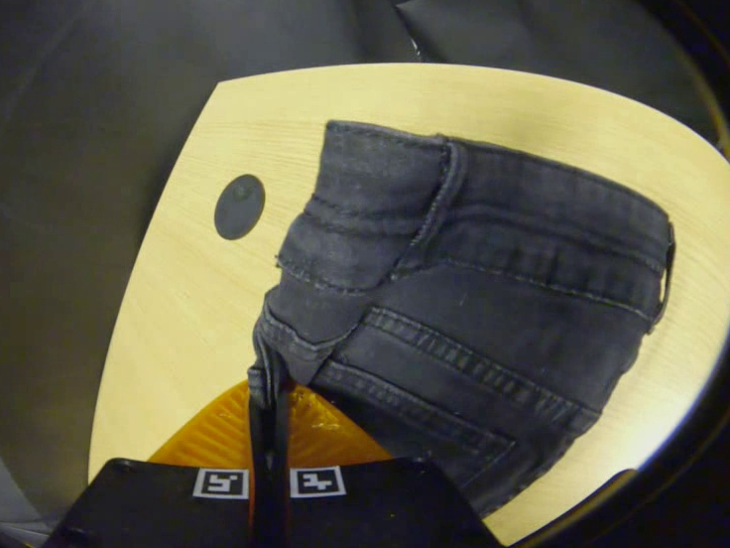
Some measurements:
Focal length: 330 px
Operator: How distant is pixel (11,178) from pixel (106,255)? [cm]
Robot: Just about 14.4 cm.
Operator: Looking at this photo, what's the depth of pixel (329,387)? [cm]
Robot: Pixel (329,387) sits about 13.7 cm away.
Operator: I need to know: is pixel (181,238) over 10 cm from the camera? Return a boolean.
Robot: true
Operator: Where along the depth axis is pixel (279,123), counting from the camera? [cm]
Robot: It's 21.7 cm away.
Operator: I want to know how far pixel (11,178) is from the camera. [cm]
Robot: 11.9 cm from the camera.
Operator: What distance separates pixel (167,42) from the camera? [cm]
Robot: Estimated at 19.1 cm.
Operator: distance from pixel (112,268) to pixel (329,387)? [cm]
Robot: Roughly 28.5 cm in a straight line.
